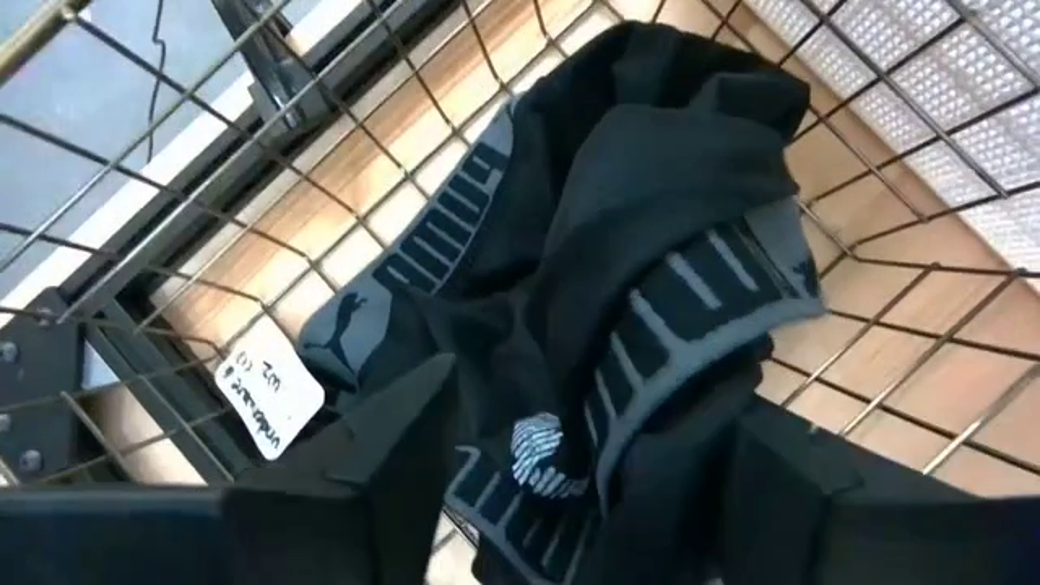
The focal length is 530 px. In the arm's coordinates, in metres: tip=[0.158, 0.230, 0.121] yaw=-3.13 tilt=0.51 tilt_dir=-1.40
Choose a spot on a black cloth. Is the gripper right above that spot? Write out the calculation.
Black cloth: at (652, 244)
Spot straight below the gripper: (572, 389)
Gap right in the picture ~ 0.014 m
Gap up in the picture ~ 0.025 m
Picture right, in the arm's axes = (cos(yaw), sin(yaw)) = (cos(-3.13), sin(-3.13)) = (-1.000, -0.012)
Picture up, in the arm's axes = (-sin(yaw), cos(yaw)) = (0.012, -1.000)
Move = gap right * picture right + gap up * picture up = 0.014 * (-1.000, -0.012) + 0.025 * (0.012, -1.000) = (-0.014, -0.025) m
Target = tip + move = (0.158, 0.230) + (-0.014, -0.025) = (0.144, 0.205) m
Distance to move = sqrt((-0.014)**2 + (-0.025)**2) = 0.029 m
Lined up (within 0.02 m)? 0.029 >= 0.02, so no
